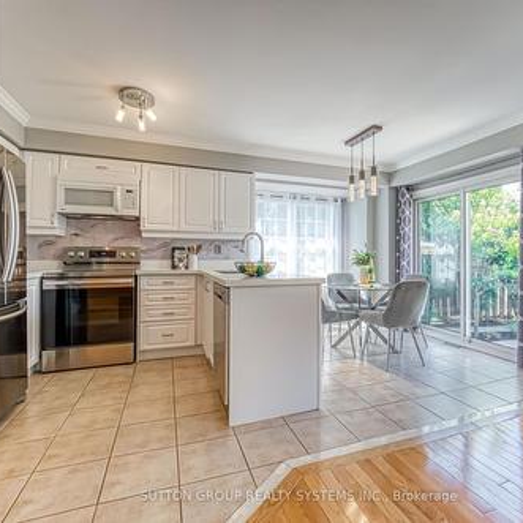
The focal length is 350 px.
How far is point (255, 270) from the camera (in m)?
2.531
